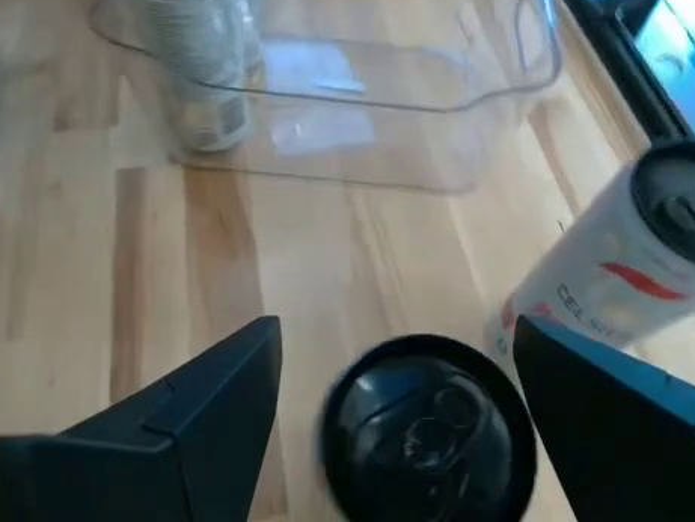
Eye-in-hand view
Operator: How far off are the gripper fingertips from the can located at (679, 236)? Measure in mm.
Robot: Approx. 111 millimetres.
